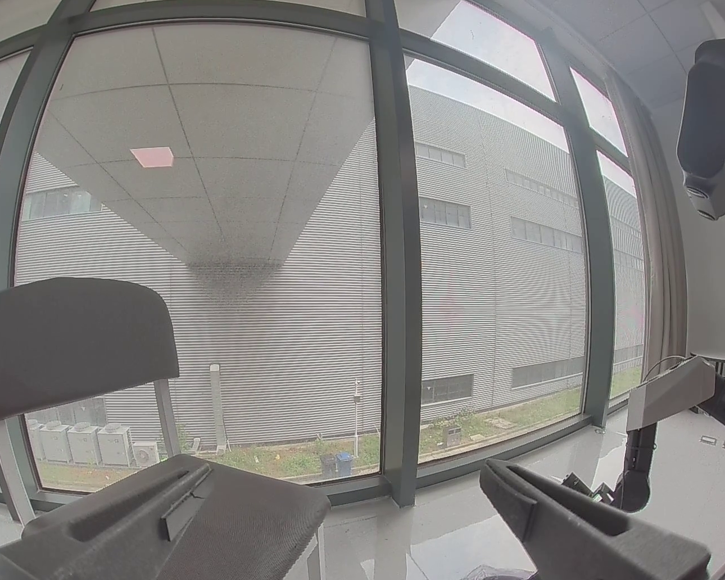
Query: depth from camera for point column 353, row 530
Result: 765mm
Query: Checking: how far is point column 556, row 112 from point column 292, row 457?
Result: 2340mm
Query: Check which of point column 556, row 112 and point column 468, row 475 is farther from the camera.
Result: point column 556, row 112
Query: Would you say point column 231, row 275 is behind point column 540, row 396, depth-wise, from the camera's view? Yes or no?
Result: no
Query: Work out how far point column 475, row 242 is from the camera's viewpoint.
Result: 1216mm
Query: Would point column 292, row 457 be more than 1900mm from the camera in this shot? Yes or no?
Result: no
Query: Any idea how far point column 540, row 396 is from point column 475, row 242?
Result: 887mm
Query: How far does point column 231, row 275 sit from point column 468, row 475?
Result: 1273mm
